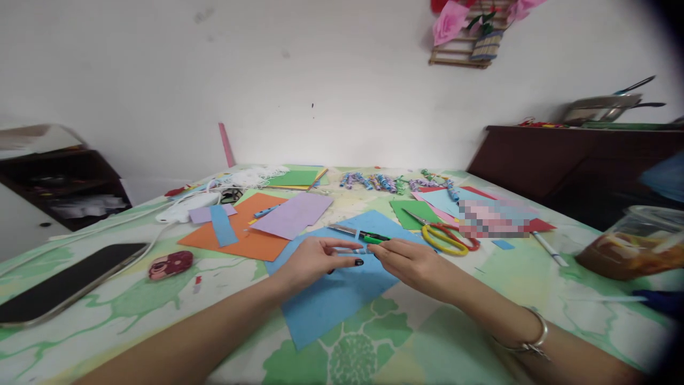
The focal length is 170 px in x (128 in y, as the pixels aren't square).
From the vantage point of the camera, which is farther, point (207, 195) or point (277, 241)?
point (207, 195)

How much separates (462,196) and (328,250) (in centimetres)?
51.0

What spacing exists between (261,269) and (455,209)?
1.737 feet

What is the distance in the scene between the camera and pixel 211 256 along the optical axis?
1.031 feet

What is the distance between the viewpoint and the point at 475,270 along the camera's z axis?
29.5 cm

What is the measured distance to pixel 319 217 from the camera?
43.3cm

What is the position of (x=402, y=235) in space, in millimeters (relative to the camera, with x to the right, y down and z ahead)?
(132, 126, 378)

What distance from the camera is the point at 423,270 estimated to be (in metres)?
0.19

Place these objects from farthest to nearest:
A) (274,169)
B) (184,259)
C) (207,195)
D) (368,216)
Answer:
(274,169) > (207,195) > (368,216) > (184,259)

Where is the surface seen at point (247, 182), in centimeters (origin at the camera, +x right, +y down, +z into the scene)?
(-34.0, -5.3, 59.0)

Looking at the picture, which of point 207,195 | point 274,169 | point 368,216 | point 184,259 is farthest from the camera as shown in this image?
point 274,169

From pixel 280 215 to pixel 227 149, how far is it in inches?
27.52

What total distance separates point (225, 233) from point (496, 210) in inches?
27.39

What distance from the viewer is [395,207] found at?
0.49 meters

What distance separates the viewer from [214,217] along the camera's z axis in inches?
16.23

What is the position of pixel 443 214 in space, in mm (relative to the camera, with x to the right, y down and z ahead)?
(279, 77, 468)

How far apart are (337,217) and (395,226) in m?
0.15

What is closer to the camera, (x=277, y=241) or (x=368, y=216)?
(x=277, y=241)

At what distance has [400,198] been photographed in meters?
0.55

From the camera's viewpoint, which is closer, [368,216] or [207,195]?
[368,216]

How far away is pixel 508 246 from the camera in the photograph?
14.18 inches

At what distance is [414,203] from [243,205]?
501 mm

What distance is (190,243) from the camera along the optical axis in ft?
1.11
